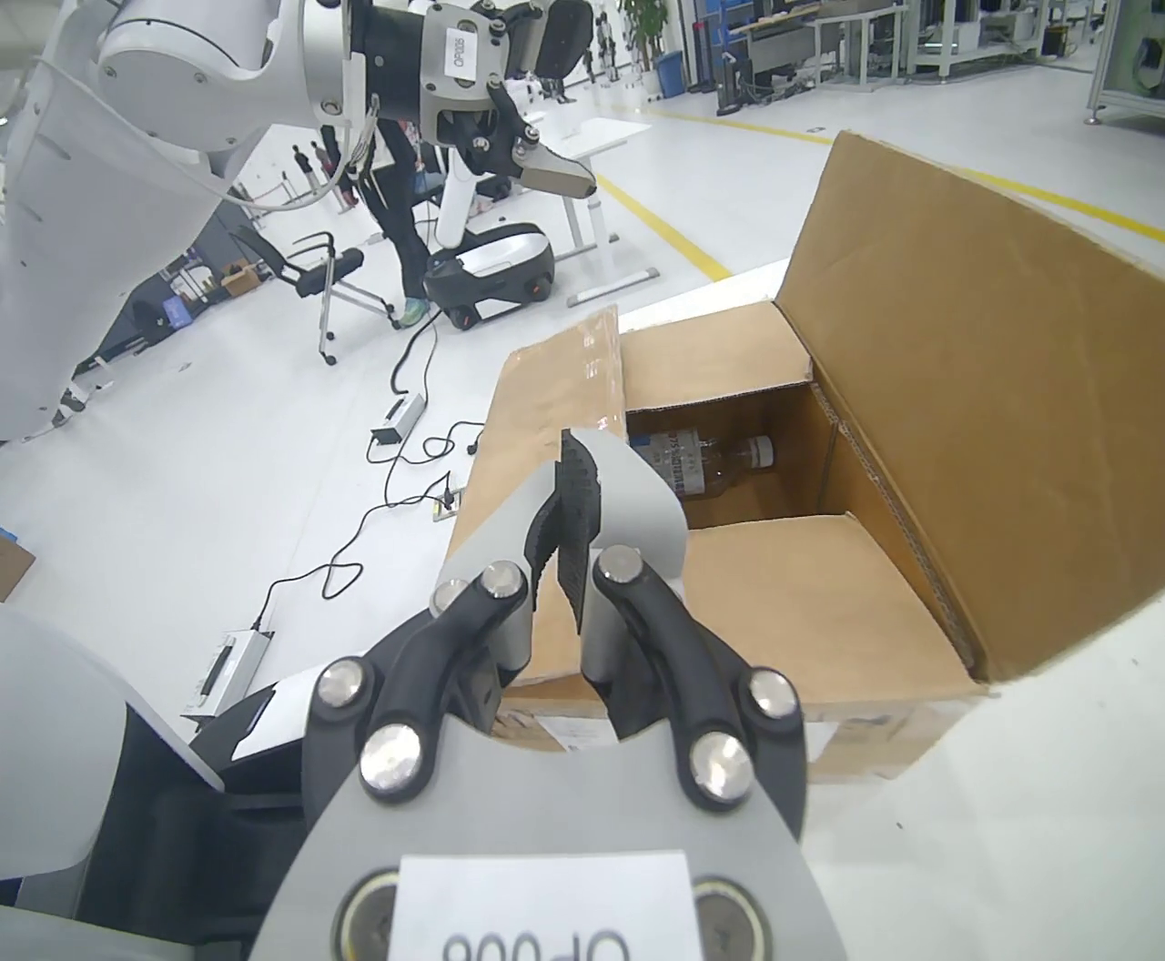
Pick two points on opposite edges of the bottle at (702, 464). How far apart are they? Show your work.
Physical size ≈ 5.5 cm
Opposite edges: (701, 438), (705, 496)
Size in pixels = √((705 - 701)² + (496 - 438)²) = 58 px
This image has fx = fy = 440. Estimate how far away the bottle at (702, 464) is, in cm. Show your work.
Depth = focal length × physical size / size in pixels = 440 × 5.5 / 58 = 41.7 cm
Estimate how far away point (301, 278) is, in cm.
224.8
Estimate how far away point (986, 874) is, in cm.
20.5
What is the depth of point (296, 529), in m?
1.559
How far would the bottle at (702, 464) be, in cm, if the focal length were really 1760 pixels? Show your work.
Depth = focal length × physical size / size in pixels = 1760 × 5.5 / 58 = 166.9 cm
